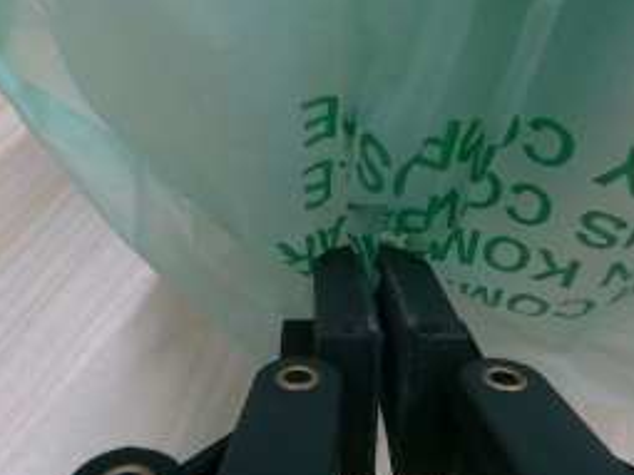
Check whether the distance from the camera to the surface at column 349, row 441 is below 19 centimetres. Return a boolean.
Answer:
True
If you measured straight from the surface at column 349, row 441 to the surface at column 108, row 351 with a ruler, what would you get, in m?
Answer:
0.122 metres
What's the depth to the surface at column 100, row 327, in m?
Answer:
0.181 metres
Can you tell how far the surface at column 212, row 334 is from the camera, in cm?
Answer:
18.2 centimetres
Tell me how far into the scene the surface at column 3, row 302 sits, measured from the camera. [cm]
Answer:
18.4 centimetres
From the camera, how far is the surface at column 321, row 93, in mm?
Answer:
92 millimetres
